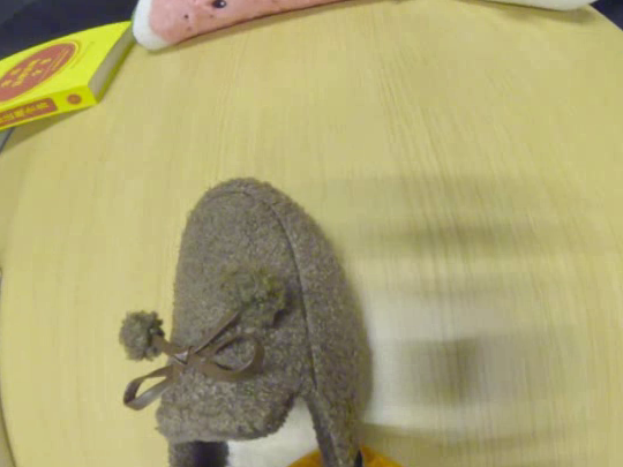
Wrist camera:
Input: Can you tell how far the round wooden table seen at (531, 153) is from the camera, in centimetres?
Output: 21.0 cm, roughly.
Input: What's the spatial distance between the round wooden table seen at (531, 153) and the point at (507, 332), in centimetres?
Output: I get 13.6 cm.
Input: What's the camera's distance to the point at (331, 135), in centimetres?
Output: It's about 24.6 cm away.
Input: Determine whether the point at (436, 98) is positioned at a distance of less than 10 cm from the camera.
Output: No.
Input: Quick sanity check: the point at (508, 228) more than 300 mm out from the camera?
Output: No.
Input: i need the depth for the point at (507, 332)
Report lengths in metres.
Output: 0.165 m, roughly.
